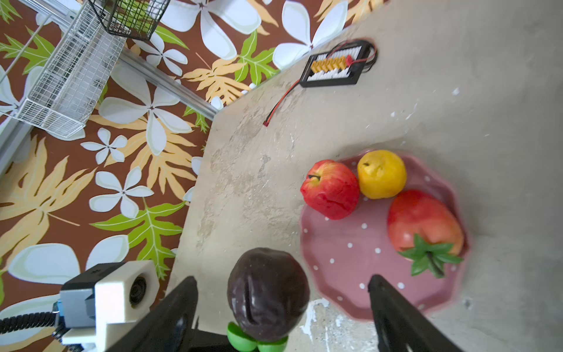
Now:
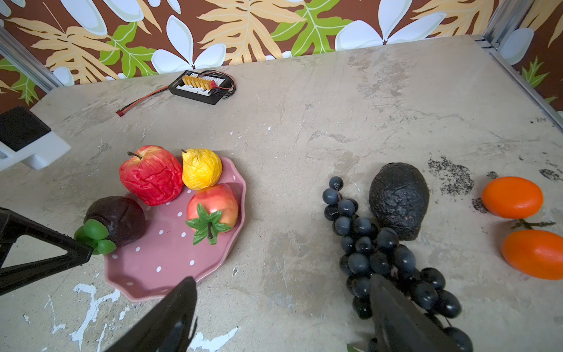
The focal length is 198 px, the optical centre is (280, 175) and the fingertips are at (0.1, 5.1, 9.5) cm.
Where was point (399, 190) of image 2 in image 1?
out of view
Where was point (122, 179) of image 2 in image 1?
[307, 200]
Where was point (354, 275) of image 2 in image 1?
out of view
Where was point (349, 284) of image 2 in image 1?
out of view
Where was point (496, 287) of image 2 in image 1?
out of view
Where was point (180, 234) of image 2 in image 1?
[374, 250]
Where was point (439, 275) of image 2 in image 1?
out of view
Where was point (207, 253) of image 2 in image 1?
[423, 280]
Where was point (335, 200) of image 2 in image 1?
out of view
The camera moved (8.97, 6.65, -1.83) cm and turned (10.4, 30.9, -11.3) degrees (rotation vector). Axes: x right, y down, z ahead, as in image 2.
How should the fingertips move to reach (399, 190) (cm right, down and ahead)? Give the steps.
Match in image 1: out of view, so can't triangulate
Depth ≈ 20.3 cm
Right of the camera = (x − centre x) × depth ÷ focal length = (399 − 280) × 20.3 ÷ 198 = 12.2 cm
Down from the camera = (y − centre y) × depth ÷ focal length = (190 − 175) × 20.3 ÷ 198 = 1.5 cm
From the fingertips = (right, down, depth) − fingertips = (12.2, 1.5, 20.3) − (0.1, 5.1, 9.5) = (12.1, -3.6, 10.8) cm
Between the fingers? no
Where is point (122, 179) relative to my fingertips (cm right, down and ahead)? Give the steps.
Match in image 1: (307, 200)
Lens distortion: small
Without the rotation = (307, 200) rotated by (-10.4, -30.9, 11.3) degrees = (184, 236)
Disparity in x = 184 − 122 = 62 px
Pixels from centre = 184 − 280 = -96 px
Depth = (focal length × move right − pixels from centre × move ahead) ÷ disparity = (198 × 8.97 − (-96) × (-1.83)) ÷ 62 = (1776.06 − 175.68) ÷ 62 = 1600.38 ÷ 62 = 25.8 cm
Right of the camera ≈ -20.7 cm
Down from the camera ≈ 0.4 cm
From the fingertips = (right, down, depth) − fingertips = (-20.7, 0.4, 25.8) − (0.1, 5.1, 9.5) = (-20.8, -4.7, 16.3) cm
Between the fingers? no
